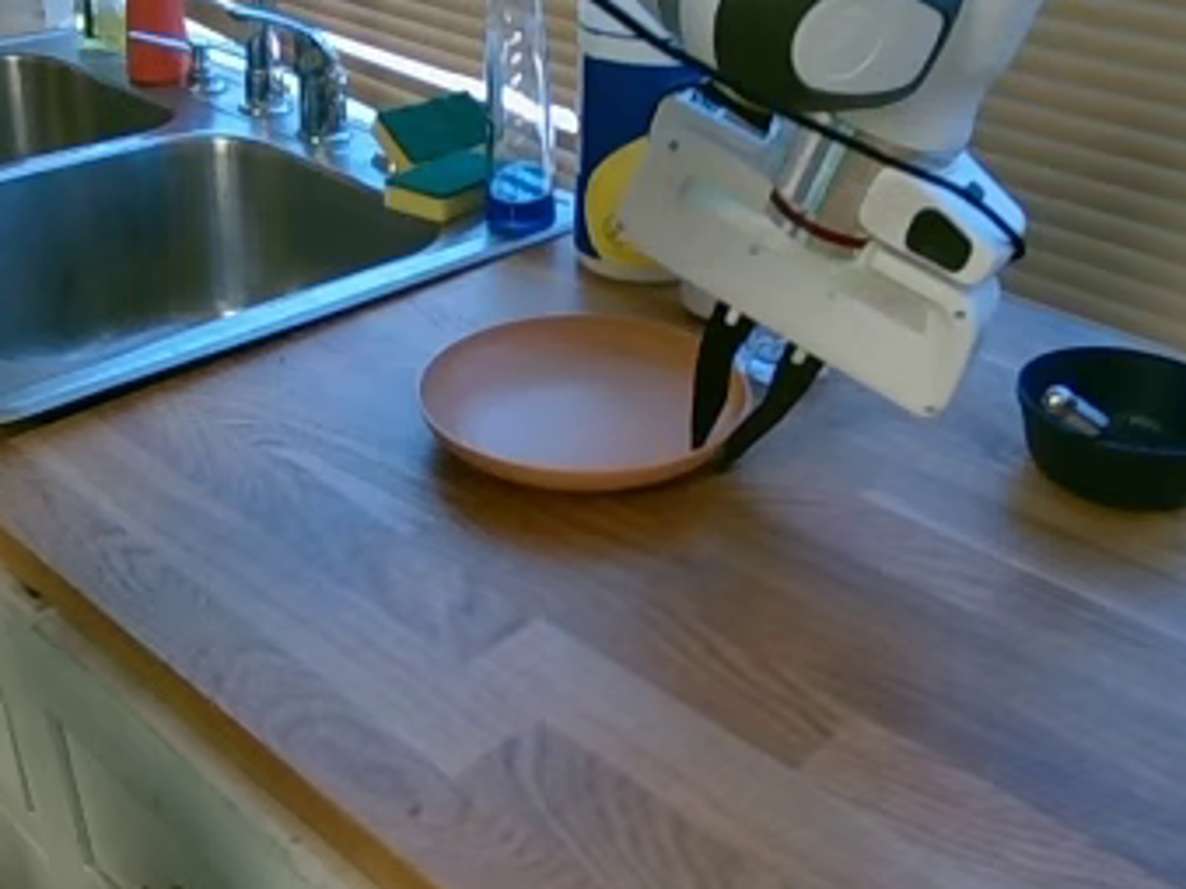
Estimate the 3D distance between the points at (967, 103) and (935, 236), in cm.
5.8
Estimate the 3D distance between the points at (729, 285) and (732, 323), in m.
0.024
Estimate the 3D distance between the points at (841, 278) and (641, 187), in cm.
11.3
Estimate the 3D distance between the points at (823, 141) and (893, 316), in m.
0.095
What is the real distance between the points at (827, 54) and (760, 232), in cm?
15.5
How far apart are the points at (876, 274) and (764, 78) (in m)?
0.153
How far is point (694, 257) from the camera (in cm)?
70.3
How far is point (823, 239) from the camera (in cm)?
64.9
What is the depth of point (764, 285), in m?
0.688
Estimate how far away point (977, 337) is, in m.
0.636
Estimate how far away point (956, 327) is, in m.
0.640
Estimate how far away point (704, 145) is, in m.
0.675
